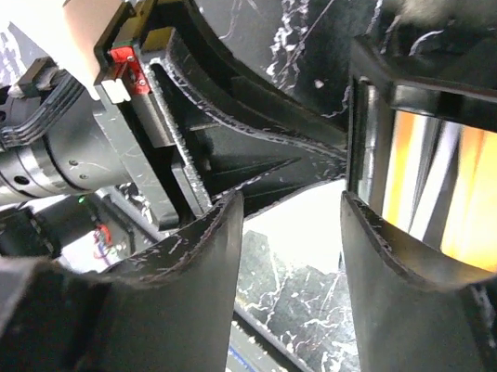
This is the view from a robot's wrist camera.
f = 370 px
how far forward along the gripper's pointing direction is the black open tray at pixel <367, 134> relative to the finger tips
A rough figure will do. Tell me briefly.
Roughly 1 inch ahead of the tips.
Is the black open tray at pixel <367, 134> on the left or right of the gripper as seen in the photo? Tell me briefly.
Right.
